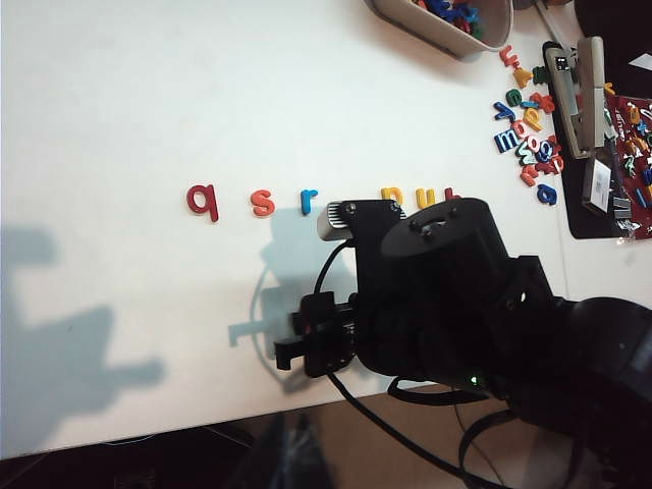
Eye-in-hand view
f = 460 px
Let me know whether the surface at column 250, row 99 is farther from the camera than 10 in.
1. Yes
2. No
1

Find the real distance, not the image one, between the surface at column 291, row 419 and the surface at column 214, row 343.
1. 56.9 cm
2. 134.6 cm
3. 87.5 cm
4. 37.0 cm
3

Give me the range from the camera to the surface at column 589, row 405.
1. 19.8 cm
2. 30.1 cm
1

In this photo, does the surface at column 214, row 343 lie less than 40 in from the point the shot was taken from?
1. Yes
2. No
1

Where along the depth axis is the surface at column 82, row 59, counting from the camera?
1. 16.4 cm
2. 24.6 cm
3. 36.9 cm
3

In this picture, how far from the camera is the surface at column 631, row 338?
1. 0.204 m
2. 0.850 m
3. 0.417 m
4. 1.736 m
1

